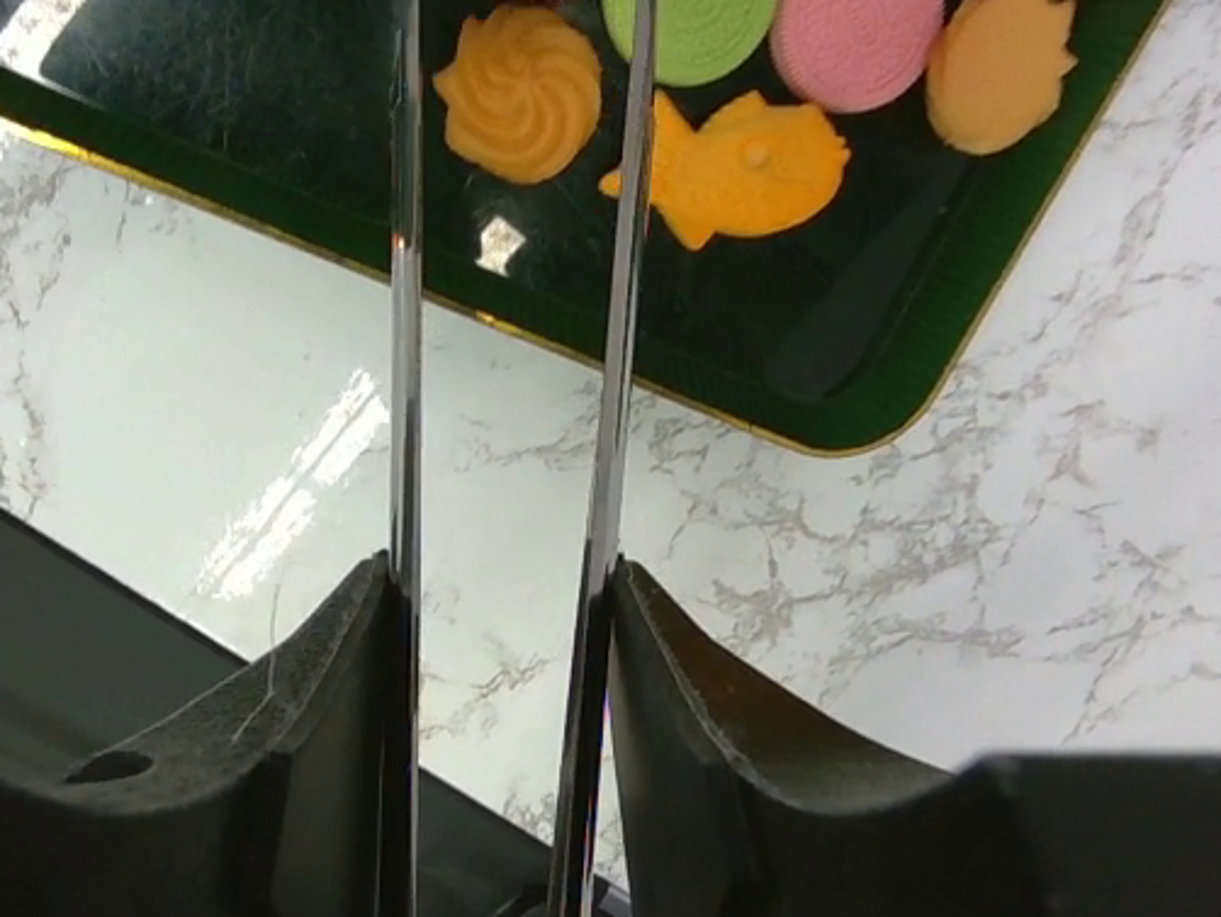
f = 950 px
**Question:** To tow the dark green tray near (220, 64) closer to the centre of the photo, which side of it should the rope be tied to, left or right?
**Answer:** Right.

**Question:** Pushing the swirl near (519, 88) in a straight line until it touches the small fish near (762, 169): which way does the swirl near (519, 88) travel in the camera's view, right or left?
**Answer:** Right.

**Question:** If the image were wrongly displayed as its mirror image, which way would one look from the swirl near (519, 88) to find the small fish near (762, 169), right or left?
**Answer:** Left.

